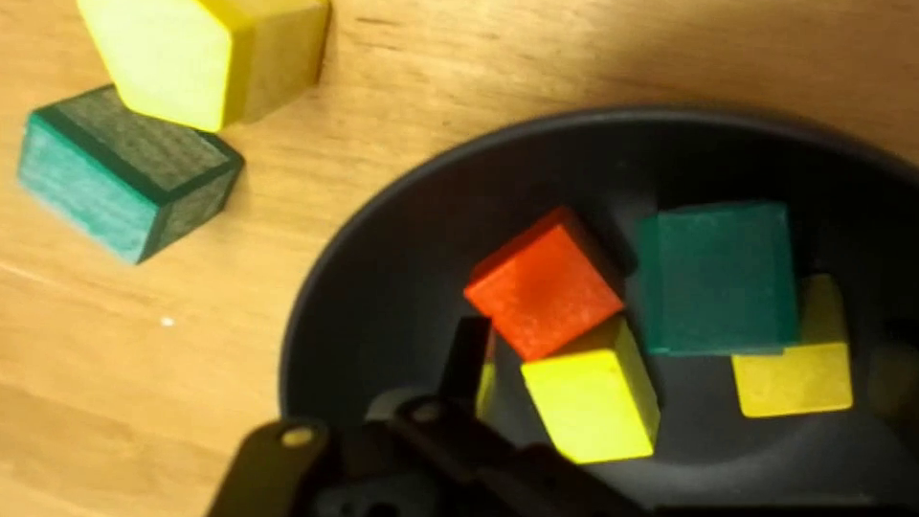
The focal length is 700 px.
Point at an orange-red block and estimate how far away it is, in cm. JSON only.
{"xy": [542, 291], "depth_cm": 17.2}
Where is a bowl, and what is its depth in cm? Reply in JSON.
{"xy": [571, 171], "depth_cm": 16.8}
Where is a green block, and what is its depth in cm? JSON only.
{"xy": [719, 275], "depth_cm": 15.6}
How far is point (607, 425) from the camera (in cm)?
18.5
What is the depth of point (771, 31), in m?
0.159
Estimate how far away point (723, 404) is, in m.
0.205
